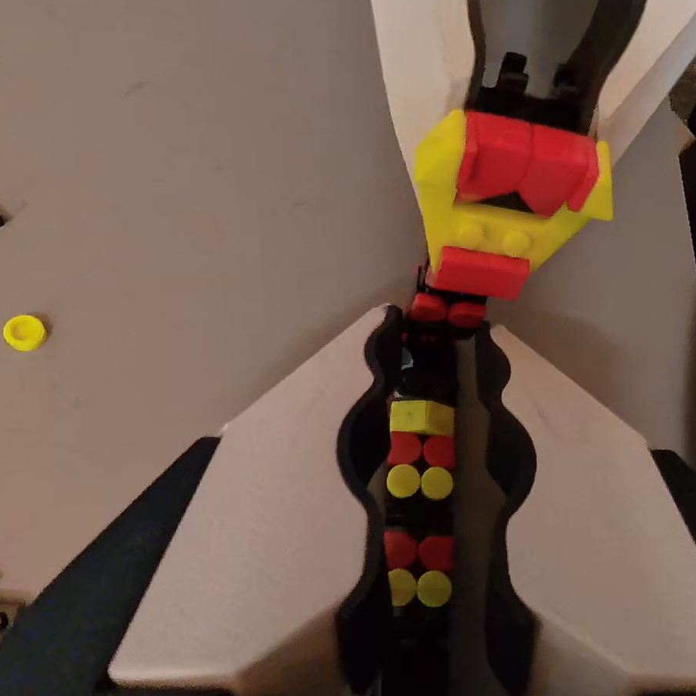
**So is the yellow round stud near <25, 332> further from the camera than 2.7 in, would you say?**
yes

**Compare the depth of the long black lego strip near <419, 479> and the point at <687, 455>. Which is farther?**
the point at <687, 455>

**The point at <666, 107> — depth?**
roughly 22.2 cm

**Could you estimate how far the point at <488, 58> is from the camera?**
roughly 21.6 cm

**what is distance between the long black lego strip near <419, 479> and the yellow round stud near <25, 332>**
roughly 9.6 cm

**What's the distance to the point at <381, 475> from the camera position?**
roughly 15.2 cm

